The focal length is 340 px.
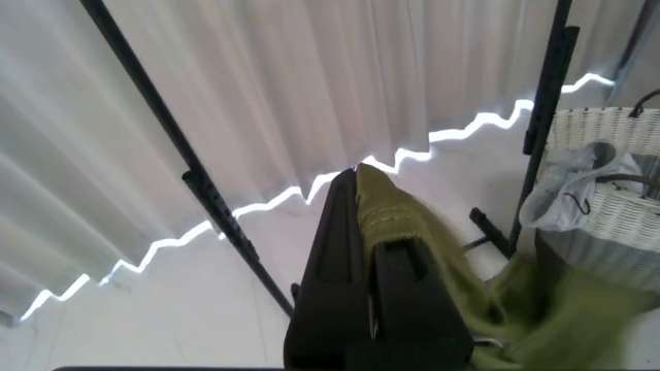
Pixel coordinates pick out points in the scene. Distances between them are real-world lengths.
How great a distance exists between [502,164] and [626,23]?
831 mm

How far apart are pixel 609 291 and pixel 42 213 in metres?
1.828

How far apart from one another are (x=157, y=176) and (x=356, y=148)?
828 millimetres

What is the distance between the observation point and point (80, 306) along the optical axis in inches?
53.25

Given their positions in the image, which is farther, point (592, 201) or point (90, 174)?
point (90, 174)

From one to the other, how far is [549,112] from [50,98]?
1372mm

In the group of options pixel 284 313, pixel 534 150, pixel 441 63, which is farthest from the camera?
pixel 441 63

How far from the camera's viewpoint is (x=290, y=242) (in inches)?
53.76

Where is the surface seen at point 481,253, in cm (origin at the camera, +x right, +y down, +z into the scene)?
(51.4, 23.0, 114.9)

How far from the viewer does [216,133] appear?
4.095 ft

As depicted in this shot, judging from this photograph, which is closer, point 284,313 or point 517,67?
point 284,313

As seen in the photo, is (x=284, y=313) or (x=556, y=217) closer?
(x=556, y=217)

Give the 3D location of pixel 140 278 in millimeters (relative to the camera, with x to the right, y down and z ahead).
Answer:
(-821, 394, 1396)

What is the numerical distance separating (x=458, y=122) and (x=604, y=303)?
3.067 feet

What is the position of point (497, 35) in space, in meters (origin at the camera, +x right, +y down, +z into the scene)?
(0.667, -0.614, 1.336)

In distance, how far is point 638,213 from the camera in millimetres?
673

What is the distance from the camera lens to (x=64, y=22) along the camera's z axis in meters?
0.884

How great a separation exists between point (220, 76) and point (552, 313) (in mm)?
1254

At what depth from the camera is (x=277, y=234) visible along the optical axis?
1.412 meters

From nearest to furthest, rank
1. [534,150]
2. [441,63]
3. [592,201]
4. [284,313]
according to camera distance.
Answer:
1. [592,201]
2. [534,150]
3. [284,313]
4. [441,63]

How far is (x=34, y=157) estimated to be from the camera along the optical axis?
107.0cm

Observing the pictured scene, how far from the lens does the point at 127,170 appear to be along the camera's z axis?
1.215 m

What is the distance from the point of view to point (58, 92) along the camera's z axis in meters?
0.987
